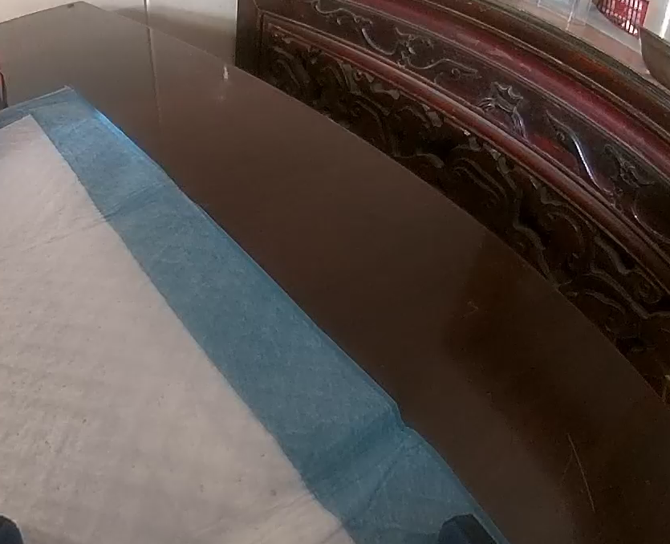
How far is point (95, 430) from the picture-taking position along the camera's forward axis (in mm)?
113

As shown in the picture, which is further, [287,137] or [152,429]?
[287,137]

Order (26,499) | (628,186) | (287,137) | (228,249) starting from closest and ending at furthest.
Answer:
1. (26,499)
2. (228,249)
3. (287,137)
4. (628,186)

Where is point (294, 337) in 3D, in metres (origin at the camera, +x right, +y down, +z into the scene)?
(-0.012, 0.020, 0.149)

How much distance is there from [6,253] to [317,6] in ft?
1.798

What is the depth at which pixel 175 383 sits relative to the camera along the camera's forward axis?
0.424 ft

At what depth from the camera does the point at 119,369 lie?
0.129 metres

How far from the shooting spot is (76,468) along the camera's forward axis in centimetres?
10.4

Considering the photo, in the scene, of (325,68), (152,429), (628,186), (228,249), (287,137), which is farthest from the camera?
(325,68)

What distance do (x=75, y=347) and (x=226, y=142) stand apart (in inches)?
5.39

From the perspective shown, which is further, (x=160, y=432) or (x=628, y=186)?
(x=628, y=186)

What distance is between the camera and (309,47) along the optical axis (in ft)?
2.046

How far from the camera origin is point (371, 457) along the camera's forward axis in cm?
12.3

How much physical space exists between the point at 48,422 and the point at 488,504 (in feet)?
0.401

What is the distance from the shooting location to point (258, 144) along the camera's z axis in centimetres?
23.8

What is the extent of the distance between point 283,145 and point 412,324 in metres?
0.121

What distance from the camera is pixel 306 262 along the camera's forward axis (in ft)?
0.579

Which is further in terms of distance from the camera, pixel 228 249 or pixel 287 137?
pixel 287 137

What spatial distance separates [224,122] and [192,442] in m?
0.185

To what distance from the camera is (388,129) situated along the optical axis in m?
0.572

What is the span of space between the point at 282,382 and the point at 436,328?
0.190 ft

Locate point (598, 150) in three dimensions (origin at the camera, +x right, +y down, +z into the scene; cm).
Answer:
(22.5, -11.1, 36.9)

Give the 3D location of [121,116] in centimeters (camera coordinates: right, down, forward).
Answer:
(-11.3, -9.2, 24.9)
